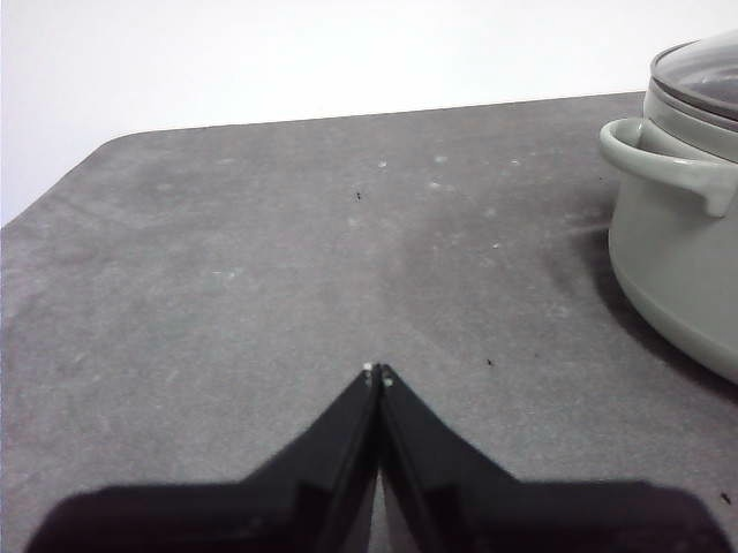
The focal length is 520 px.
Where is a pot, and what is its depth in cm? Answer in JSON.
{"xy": [675, 218], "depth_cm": 25.6}
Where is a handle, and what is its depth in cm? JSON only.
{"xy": [710, 179], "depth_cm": 22.3}
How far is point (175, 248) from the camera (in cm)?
44.6
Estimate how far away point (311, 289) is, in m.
0.380
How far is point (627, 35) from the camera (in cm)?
70.9
